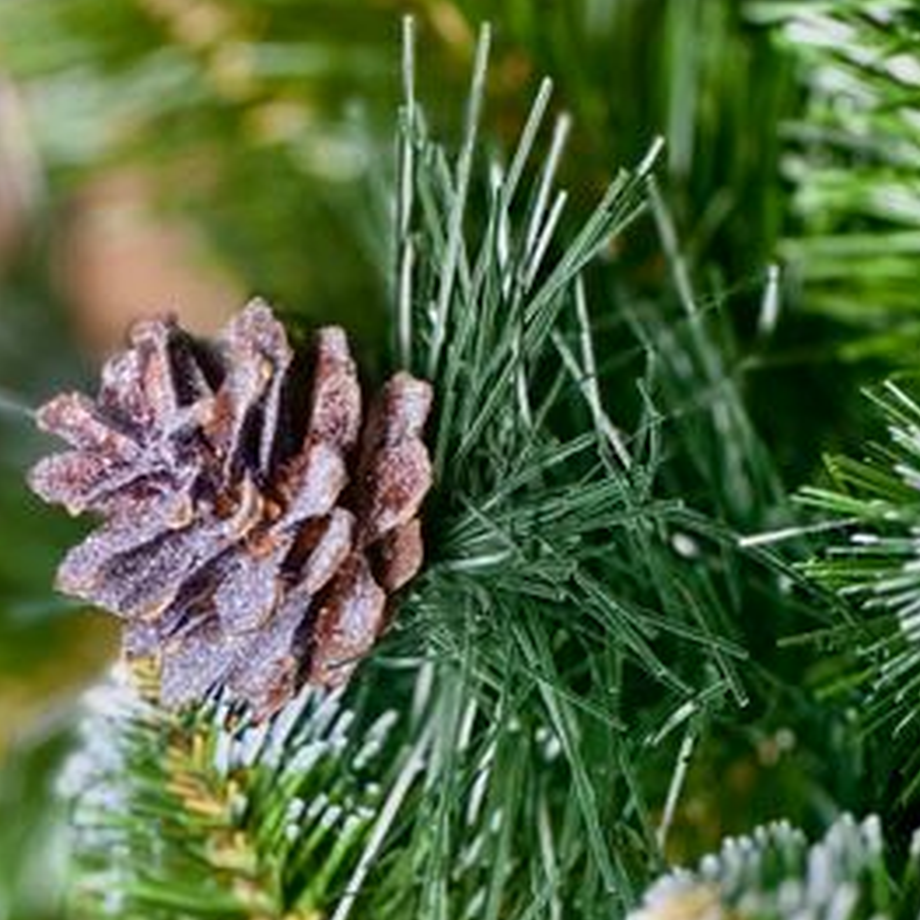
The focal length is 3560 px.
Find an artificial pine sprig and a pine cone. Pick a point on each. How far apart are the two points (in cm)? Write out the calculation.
Artificial pine sprig: at (536, 575), depth ~ 40.5 cm
Pine cone: at (243, 505), depth ~ 40.2 cm
Offset in the image plane ~ 3.4 cm
Depth offset = 40.5 - 40.2 = 0.3 cm
Straight-line distance = sqrt(offset in the image plane**2 + depth offset**2) = sqrt(3.4**2 + 0.3**2) = 3.4 cm
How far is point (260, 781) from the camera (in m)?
0.42
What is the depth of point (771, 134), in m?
0.50
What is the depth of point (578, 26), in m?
0.52
